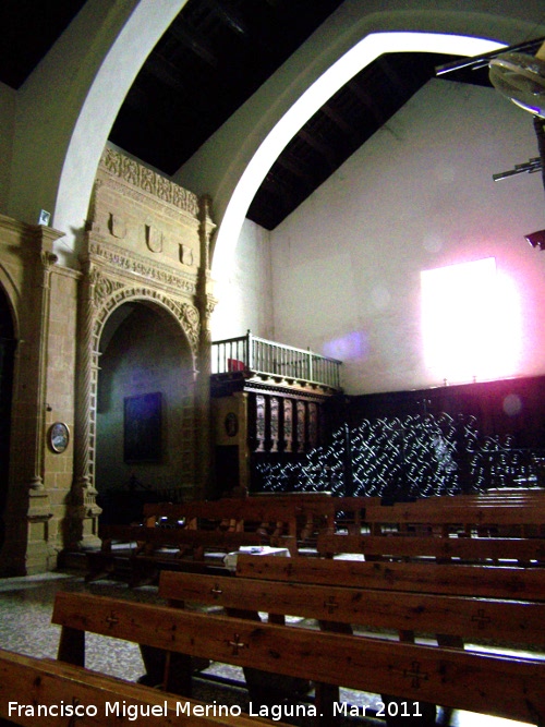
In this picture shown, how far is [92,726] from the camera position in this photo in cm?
141

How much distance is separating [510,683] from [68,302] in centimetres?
906

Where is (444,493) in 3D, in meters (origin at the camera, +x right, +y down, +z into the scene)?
(2.80, 2.11, 9.27)

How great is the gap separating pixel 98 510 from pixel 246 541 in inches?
190

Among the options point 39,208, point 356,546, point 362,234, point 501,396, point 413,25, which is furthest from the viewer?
point 362,234

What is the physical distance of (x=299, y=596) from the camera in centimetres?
233

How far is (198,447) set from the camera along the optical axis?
11.7m

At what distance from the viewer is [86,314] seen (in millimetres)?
9562

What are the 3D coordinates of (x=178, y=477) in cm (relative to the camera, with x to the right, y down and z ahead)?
(-204, 248, 1231)

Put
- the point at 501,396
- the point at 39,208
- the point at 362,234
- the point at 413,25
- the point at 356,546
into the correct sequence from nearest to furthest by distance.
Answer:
the point at 356,546 → the point at 39,208 → the point at 413,25 → the point at 501,396 → the point at 362,234

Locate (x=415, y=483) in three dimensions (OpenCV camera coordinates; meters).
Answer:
(2.55, 2.13, 10.12)

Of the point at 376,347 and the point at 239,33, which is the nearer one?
the point at 239,33

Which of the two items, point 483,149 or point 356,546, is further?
point 483,149

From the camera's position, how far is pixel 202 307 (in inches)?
487

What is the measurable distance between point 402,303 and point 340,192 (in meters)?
4.04

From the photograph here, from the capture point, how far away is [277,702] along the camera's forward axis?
105 inches

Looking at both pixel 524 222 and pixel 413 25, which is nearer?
pixel 413 25

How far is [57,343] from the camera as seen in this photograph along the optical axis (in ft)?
29.7

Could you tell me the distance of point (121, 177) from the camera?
10.6 meters

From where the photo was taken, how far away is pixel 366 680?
1655mm

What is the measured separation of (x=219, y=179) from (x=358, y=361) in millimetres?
6272

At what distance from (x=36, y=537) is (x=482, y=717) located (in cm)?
715

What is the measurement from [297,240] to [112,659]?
15.0 meters
